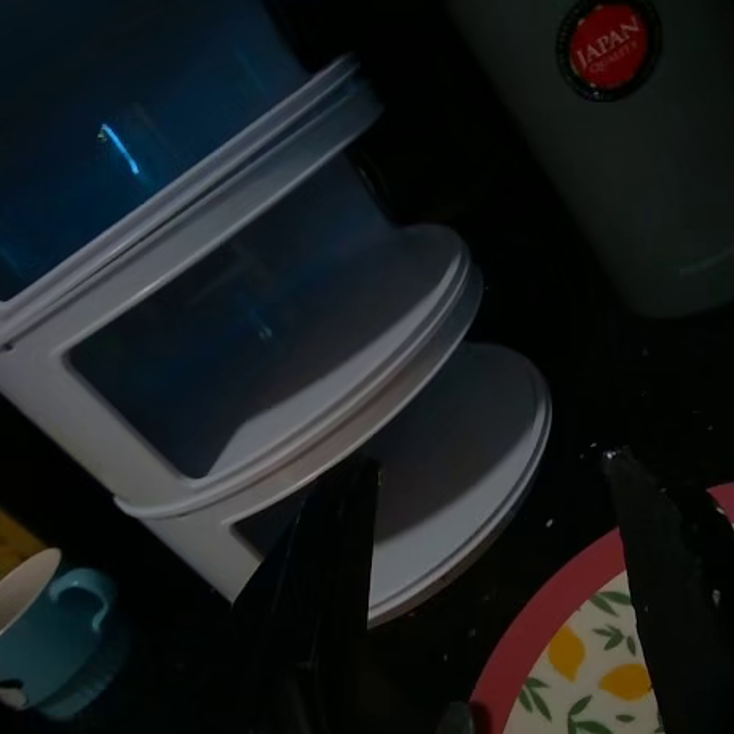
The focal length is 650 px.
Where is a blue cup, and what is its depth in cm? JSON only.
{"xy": [27, 639], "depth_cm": 38.1}
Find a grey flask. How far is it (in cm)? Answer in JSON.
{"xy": [664, 161], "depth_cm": 33.1}
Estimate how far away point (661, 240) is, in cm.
35.9
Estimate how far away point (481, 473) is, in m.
0.349
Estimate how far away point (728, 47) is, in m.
0.316
